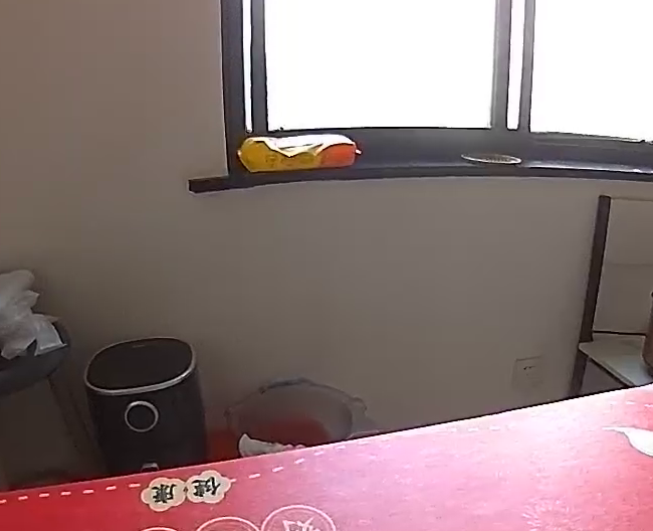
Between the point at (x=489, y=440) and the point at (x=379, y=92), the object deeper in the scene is the point at (x=379, y=92).
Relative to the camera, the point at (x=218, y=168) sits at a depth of one hundred thirty centimetres.
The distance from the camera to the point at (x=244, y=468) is sixty-seven centimetres.
